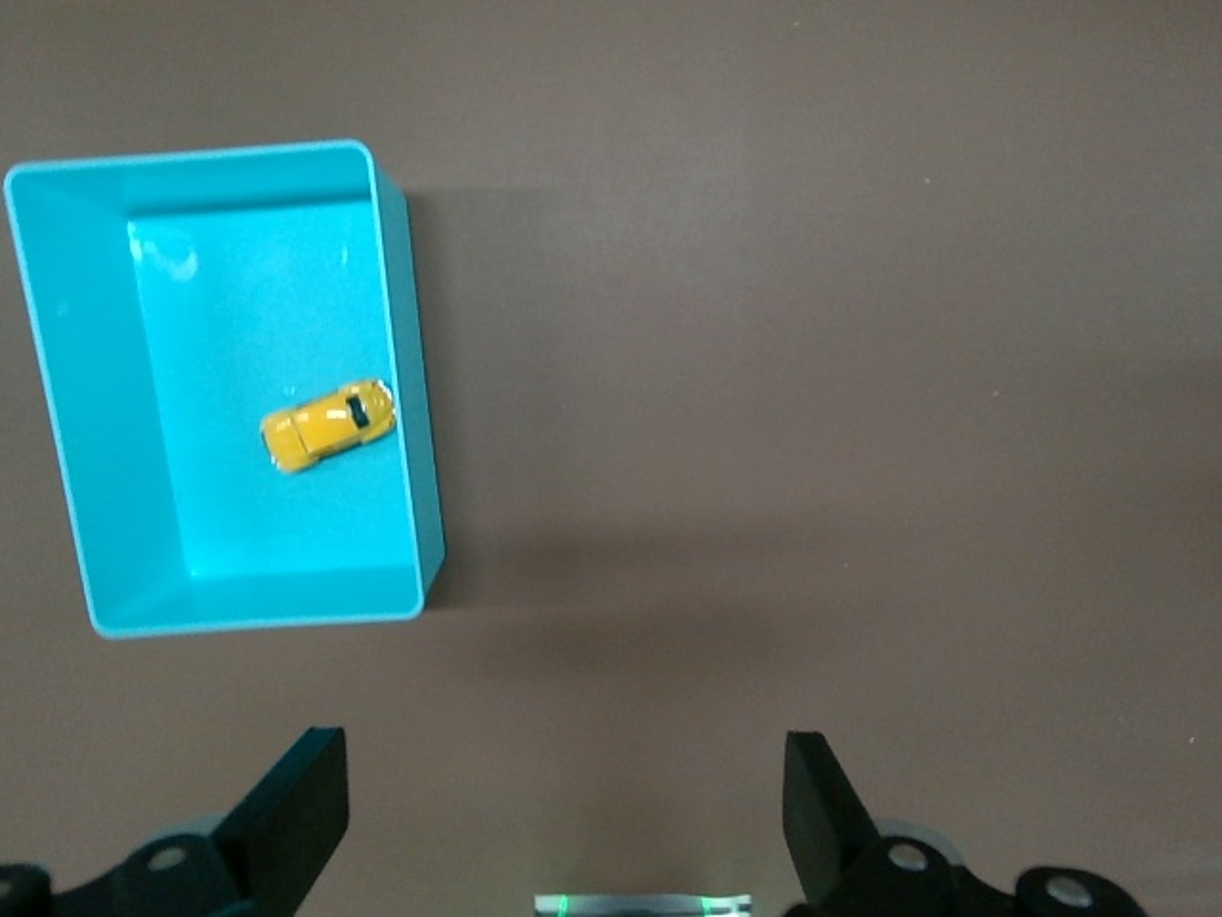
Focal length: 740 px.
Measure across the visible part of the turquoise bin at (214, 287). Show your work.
Physical span: about 32.6 cm
Edges: (201, 152), (253, 627)
Apparent span = sqrt((253 - 201)^2 + (627 - 152)^2) = 478 px
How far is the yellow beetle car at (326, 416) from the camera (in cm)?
56.4
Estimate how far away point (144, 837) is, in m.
0.670
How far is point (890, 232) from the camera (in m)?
0.569
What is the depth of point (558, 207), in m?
0.569
